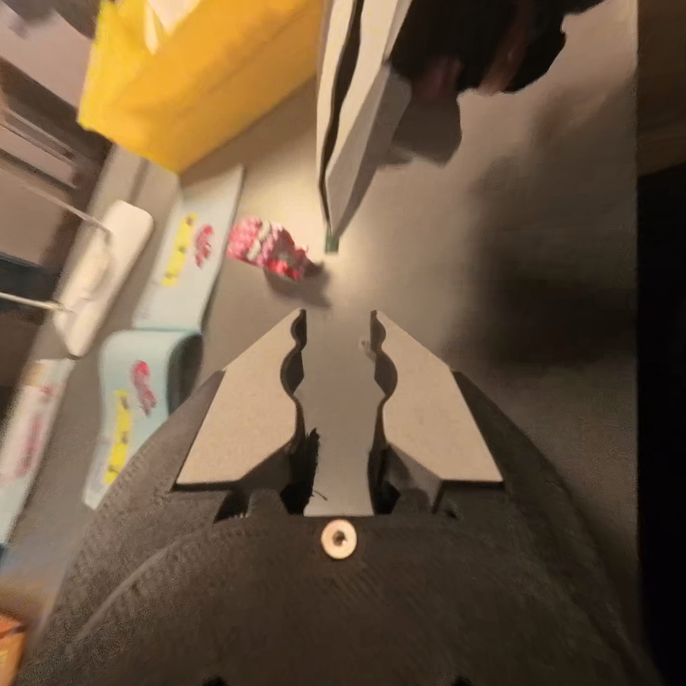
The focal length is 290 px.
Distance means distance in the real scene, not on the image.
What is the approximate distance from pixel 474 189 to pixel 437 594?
0.209m

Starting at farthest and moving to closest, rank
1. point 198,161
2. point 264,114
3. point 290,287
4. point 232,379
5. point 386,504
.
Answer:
point 198,161, point 264,114, point 290,287, point 386,504, point 232,379

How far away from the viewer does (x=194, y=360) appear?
0.278 meters

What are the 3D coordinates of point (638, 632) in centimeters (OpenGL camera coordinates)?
(11.3, -11.1, -11.0)

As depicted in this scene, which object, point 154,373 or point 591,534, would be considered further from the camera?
point 154,373

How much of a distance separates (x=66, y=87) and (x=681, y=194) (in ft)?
16.371

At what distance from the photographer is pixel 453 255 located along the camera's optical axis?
0.594ft

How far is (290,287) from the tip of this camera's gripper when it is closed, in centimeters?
10.5

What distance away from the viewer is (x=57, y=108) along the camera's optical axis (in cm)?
200.6

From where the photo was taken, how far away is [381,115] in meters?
0.109

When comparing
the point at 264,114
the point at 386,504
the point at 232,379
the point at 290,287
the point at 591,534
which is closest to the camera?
the point at 232,379

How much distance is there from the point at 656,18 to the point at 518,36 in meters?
1.231

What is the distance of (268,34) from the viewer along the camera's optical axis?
26.0 centimetres

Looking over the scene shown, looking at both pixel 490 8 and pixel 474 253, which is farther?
pixel 474 253

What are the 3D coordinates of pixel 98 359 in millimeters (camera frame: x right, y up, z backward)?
(-317, -22, -373)

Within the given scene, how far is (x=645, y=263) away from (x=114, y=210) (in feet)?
2.109

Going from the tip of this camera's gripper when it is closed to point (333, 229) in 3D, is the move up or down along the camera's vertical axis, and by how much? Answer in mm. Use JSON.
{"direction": "up", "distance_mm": 40}

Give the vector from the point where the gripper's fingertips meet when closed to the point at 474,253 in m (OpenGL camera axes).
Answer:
(0.080, 0.040, -0.023)

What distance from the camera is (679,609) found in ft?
0.361

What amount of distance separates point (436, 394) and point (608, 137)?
18.5 cm

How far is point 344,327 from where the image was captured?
20.6cm

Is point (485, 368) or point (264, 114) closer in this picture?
point (485, 368)

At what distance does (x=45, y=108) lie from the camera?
1.963 metres

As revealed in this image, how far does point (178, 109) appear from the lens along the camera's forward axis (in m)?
0.314

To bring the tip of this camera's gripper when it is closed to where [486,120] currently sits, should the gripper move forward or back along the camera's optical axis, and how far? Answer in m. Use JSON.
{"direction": "forward", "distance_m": 0.041}

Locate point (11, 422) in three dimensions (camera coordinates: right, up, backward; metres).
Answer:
(-0.521, -0.125, -0.452)

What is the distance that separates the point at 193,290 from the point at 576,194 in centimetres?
32.4
